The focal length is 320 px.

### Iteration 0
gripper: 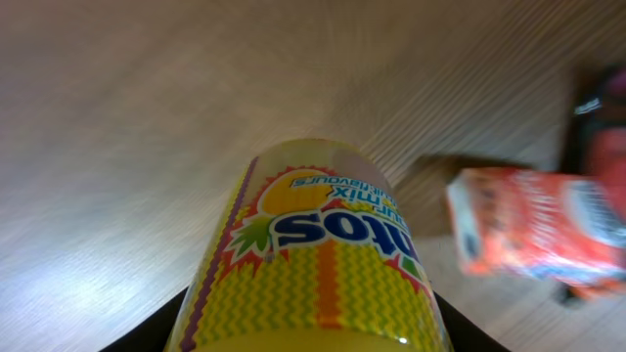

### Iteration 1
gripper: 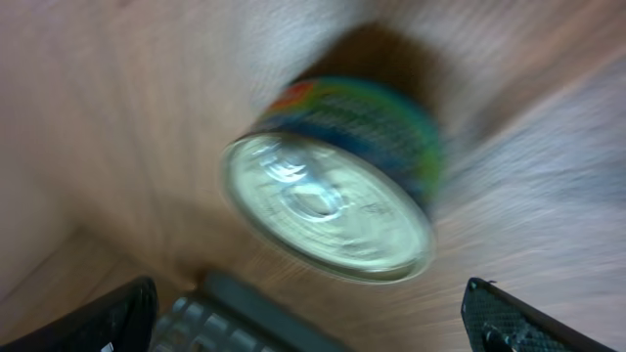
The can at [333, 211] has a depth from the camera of 10.1 cm.
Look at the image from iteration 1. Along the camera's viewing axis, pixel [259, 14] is 10.1 cm out.
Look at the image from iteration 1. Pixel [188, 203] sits 25.6 cm from the camera.
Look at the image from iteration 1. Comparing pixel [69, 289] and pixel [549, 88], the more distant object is pixel [69, 289].
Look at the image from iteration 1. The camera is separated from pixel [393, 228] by 9.4 cm.
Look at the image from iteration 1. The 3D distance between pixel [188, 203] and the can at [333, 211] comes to 18.8 cm.
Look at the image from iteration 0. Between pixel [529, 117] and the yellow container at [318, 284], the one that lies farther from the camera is pixel [529, 117].
